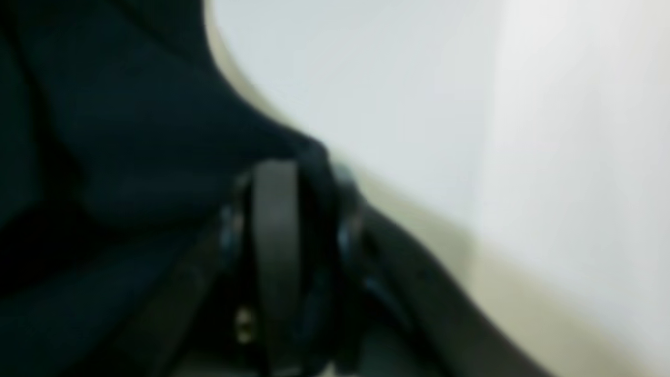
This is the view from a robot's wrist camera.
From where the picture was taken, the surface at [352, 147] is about 18 cm away.
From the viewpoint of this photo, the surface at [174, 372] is 6 cm away.
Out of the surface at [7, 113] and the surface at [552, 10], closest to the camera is the surface at [7, 113].
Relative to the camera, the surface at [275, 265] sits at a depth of 10 cm.
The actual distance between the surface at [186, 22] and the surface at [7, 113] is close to 6 cm.
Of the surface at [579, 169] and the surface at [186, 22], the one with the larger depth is the surface at [579, 169].
